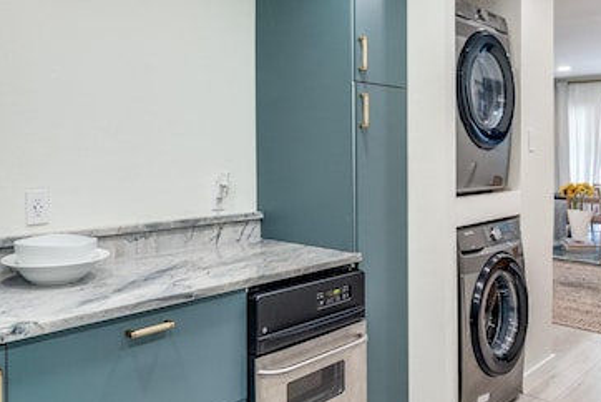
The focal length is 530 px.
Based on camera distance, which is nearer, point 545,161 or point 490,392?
point 490,392

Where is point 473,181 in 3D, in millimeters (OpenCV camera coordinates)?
(831, -97, 2605)

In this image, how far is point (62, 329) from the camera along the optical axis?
133cm

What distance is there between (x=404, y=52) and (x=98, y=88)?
51.8 inches

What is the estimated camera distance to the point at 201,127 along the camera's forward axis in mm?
2313

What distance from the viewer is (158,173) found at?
2.17 metres

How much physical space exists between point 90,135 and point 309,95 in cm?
91

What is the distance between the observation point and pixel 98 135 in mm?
1972

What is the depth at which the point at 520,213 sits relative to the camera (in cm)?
292

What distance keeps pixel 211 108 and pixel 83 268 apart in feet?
3.22

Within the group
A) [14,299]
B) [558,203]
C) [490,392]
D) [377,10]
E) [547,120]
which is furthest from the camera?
[558,203]

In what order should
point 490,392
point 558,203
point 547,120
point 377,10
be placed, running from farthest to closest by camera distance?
point 558,203 > point 547,120 > point 490,392 > point 377,10

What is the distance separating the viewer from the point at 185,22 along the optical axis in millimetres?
2228

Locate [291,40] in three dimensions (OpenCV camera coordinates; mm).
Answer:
(-43, -716, 2335)

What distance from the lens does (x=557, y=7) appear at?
4039 mm

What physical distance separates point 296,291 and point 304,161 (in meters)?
0.66

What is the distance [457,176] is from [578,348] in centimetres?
196

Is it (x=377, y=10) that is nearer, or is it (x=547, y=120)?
(x=377, y=10)

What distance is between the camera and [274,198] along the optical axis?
246 centimetres

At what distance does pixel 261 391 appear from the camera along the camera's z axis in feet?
5.89

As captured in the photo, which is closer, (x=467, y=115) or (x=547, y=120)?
(x=467, y=115)

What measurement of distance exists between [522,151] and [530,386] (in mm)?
1294

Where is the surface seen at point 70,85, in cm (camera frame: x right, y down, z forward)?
(-84, -42, 188)
